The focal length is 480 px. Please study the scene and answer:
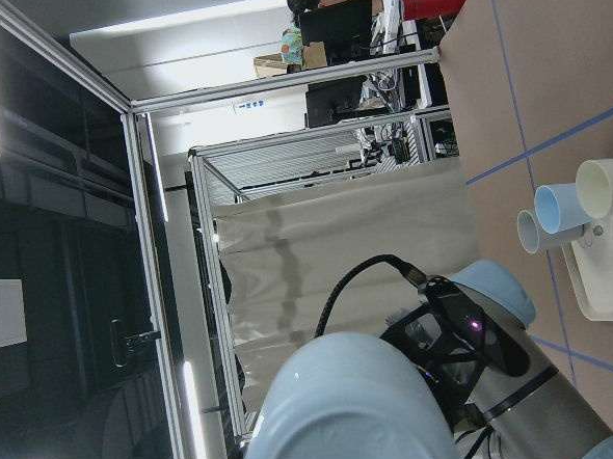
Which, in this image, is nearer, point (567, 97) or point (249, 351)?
point (567, 97)

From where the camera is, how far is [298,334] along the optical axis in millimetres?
1931

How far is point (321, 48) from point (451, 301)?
193.5 centimetres

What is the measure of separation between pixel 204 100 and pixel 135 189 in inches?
12.65

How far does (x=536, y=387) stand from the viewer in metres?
0.450

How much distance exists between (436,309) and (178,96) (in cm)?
115.6

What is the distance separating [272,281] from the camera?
194.8cm

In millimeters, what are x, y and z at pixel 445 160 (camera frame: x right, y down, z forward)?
(562, -280, 1939)

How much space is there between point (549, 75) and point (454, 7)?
503 mm

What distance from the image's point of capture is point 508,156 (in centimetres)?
104.3

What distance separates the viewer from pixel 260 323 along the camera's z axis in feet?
6.357

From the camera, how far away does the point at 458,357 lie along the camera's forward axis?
16.57 inches

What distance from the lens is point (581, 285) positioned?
2.745ft

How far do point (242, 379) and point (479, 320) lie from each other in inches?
66.58

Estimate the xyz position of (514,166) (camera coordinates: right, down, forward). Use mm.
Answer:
(446, -135, 1022)

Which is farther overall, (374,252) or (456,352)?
(374,252)

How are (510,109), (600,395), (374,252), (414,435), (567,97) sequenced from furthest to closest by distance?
(374,252), (510,109), (600,395), (567,97), (414,435)

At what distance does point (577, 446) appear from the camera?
429 millimetres

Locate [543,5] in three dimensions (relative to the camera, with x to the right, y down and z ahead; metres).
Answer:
(0.399, -0.377, 0.796)

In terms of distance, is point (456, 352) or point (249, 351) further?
point (249, 351)

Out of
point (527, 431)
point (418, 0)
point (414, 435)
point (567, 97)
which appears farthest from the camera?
point (418, 0)

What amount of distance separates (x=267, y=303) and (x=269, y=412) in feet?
5.688

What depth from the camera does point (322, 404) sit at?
0.218 m
